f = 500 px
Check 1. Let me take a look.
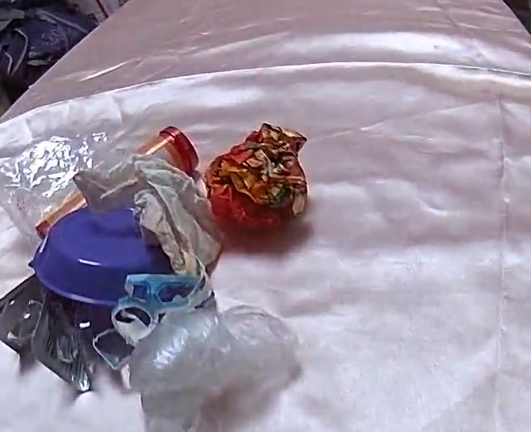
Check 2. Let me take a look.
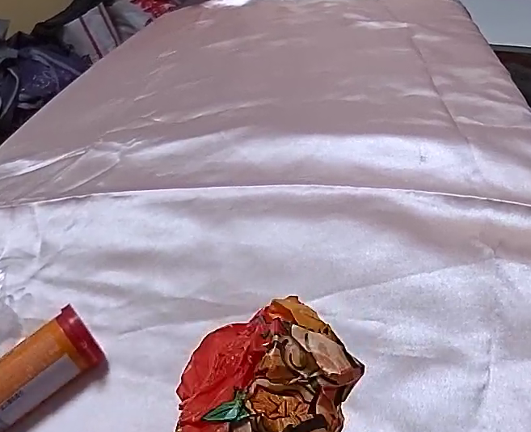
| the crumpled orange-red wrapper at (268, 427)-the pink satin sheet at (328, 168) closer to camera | the crumpled orange-red wrapper |
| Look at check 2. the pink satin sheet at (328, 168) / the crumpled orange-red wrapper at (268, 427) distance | 9 inches |
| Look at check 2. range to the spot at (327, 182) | 12 inches |
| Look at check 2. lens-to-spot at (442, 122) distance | 13 inches |
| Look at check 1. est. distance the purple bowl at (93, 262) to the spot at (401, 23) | 14 inches |
